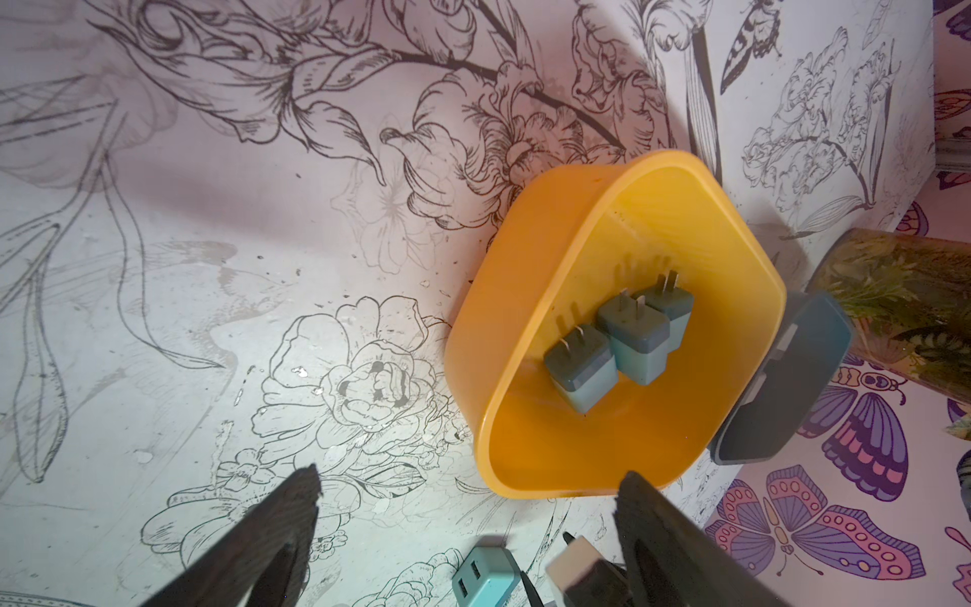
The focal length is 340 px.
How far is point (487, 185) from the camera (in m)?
0.172
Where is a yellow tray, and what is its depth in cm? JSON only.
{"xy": [473, 342], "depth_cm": 16.0}
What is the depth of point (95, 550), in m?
0.147
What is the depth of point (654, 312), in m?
0.227
